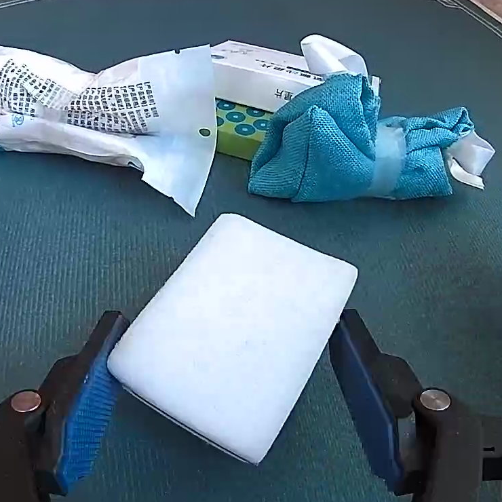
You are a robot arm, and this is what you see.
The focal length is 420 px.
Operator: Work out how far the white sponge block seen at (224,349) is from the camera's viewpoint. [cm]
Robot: 9.7 cm
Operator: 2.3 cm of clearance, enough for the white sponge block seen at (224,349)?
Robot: no
